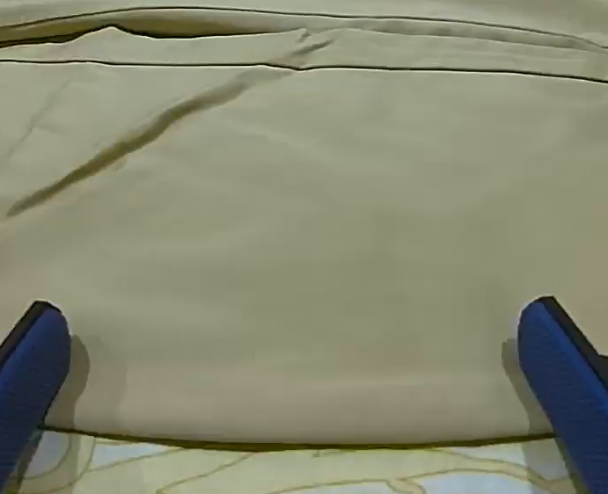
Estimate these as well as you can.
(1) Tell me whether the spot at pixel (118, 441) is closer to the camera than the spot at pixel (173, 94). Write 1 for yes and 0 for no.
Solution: 1
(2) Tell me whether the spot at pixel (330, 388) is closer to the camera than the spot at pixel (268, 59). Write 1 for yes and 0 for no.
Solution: 1
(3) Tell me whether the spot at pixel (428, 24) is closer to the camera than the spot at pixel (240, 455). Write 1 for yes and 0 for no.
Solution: 0
